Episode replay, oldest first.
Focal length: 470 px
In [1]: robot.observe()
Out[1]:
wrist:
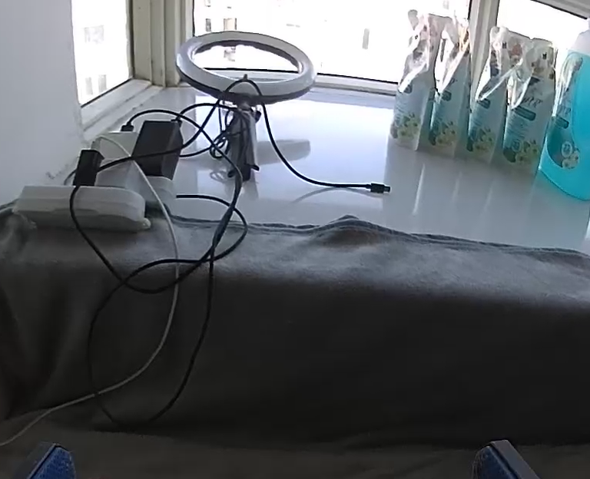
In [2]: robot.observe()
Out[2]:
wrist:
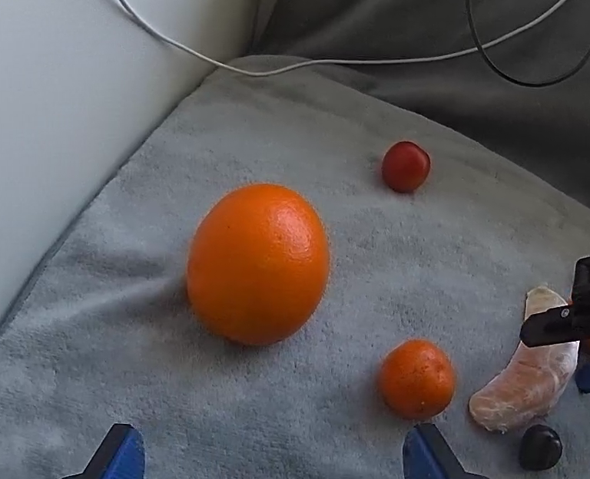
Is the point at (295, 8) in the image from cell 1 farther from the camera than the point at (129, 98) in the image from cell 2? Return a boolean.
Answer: true
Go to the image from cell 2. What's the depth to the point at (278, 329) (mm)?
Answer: 197 mm
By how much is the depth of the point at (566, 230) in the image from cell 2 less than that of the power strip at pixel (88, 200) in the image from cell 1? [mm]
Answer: 76 mm
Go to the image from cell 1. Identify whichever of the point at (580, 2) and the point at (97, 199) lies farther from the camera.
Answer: the point at (580, 2)
